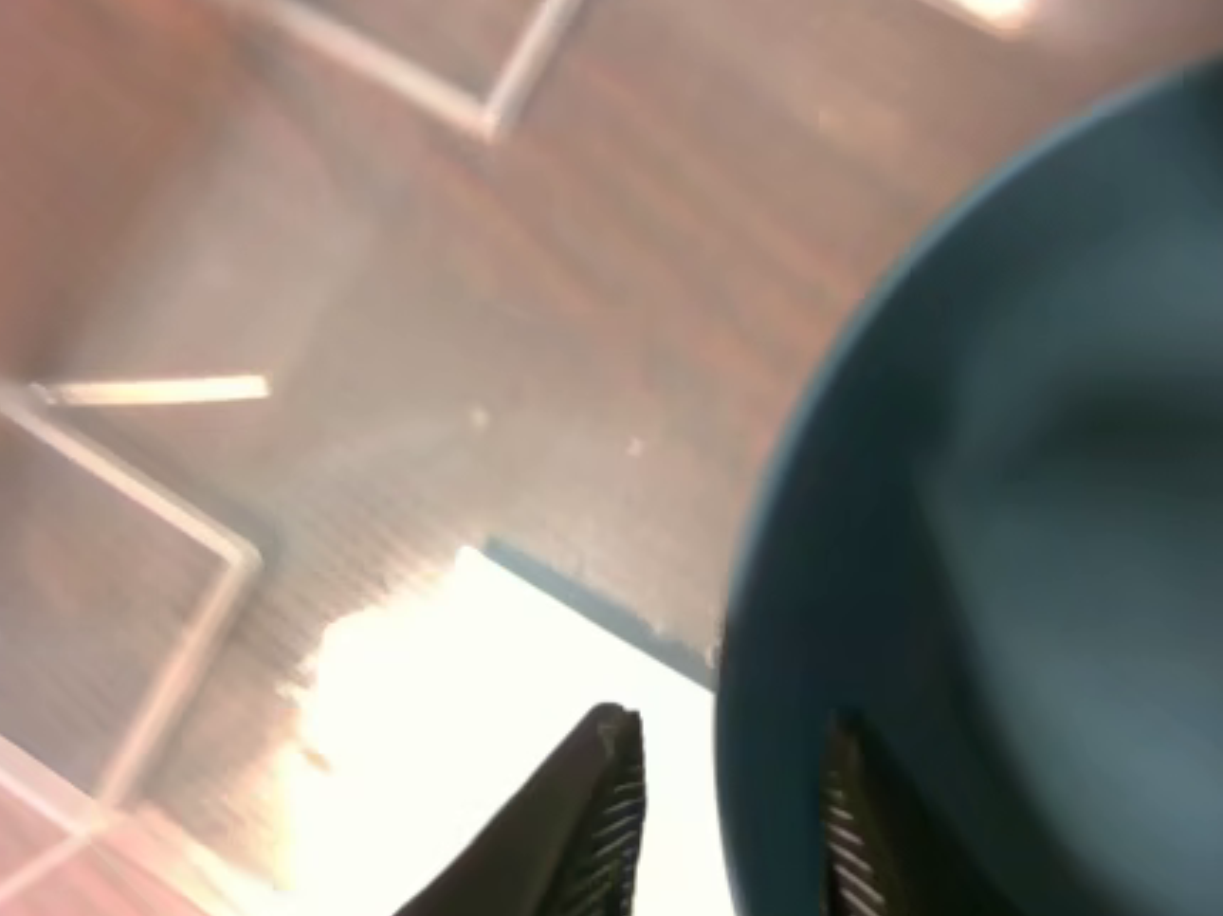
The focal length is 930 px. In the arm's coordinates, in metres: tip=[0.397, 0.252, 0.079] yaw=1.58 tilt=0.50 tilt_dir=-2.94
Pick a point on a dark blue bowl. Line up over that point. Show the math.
Dark blue bowl: at (1193, 541)
Spot straight below the gripper: (766, 650)
Offset right in the picture ≈ 0.077 m
Offset up in the picture ≈ 0.021 m
Picture right, in the arm's axes = (cos(yaw), sin(yaw)) = (cos(1.58), sin(1.58)) = (-0.009, 1.000)
Picture up, in the arm's axes = (-sin(yaw), cos(yaw)) = (-1.000, -0.009)
Move = offset right * picture right + offset up * picture up = 0.077 * (-0.009, 1.000) + 0.021 * (-1.000, -0.009) = (-0.022, 0.077) m
Target = tip + move = (0.397, 0.252) + (-0.022, 0.077) = (0.375, 0.329) m
Length of the move = sqrt((-0.022)^2 + 0.077^2) = 0.080 m
Lined up before moving (within 0.02 m)? 0.080 >= 0.02, so no
